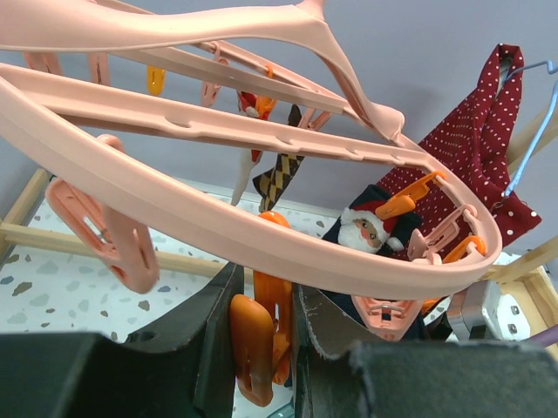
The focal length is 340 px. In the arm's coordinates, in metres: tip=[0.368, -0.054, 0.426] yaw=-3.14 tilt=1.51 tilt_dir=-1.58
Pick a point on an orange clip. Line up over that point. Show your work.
Orange clip: at (248, 334)
Going straight down, the gripper lands at: (197, 409)
Offset right in the image: about -0.009 m, ignoring height (the point only appears right of the landing spot because of the viewpoint)
Offset up in the image: about -0.037 m, ignoring height (the point only appears above the landing spot because of the viewpoint)
Image right, in the arm's axes = (cos(yaw), sin(yaw)) = (cos(-3.14), sin(-3.14)) = (-1.000, -0.002)
Image up, in the arm's axes = (-sin(yaw), cos(yaw)) = (0.002, -1.000)
Move = offset right * image right + offset up * image up = -0.009 * (-1.000, -0.002) + (-0.037) * (0.002, -1.000) = (0.009, 0.037) m
Target = tip + move = (0.368, -0.054) + (0.009, 0.037) = (0.377, -0.017) m
Distance to move = sqrt(0.009^2 + 0.037^2) = 0.038 m
Lined up before moving (within 0.02 m)? 0.038 >= 0.02, so no
